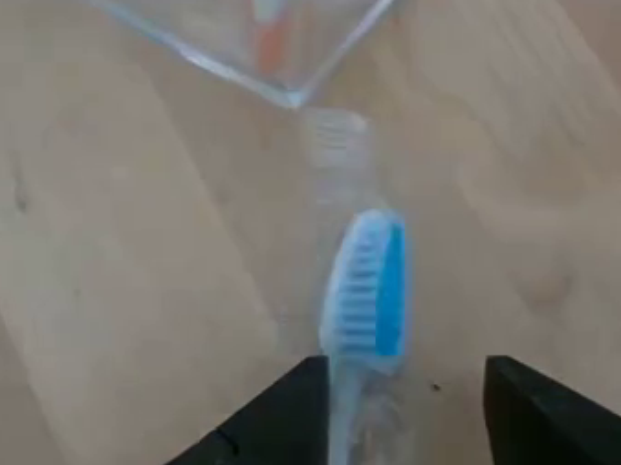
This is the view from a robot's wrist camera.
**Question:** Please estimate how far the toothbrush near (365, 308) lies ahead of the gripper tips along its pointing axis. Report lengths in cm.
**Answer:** Approximately 0.6 centimetres.

